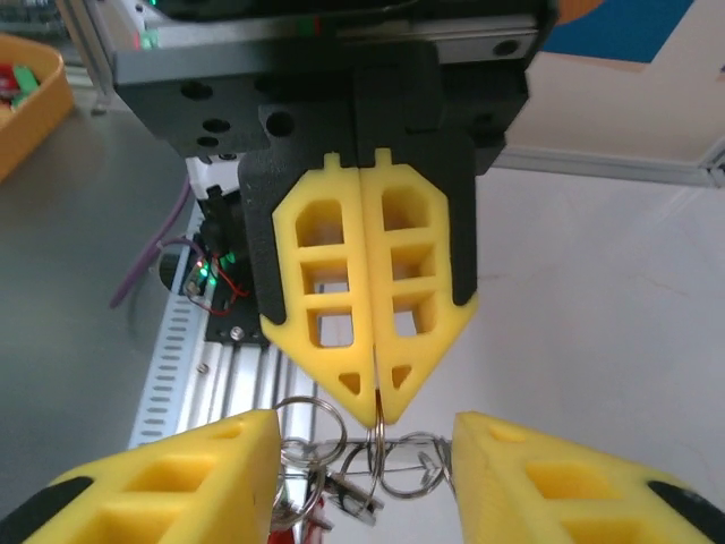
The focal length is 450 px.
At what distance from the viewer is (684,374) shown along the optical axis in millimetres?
519

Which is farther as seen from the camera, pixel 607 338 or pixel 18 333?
pixel 607 338

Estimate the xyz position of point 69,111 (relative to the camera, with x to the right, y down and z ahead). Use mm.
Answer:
(-416, -229, 630)

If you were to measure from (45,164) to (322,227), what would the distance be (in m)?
0.638

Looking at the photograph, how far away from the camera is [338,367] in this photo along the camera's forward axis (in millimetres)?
103

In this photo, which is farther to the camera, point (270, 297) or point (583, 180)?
point (583, 180)

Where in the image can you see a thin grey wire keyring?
(380, 452)

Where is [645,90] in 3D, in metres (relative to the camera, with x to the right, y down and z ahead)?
(0.439, -0.280, 0.678)

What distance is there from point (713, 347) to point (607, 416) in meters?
0.188

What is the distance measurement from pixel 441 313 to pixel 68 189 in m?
0.615

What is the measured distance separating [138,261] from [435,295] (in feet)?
1.612

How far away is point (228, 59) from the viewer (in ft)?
0.306

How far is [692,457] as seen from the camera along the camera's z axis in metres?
0.467

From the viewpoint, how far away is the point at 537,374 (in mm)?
499

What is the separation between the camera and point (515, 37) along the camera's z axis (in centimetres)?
10.4

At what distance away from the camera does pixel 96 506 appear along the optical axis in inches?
2.28

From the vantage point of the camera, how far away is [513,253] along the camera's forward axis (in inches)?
23.13
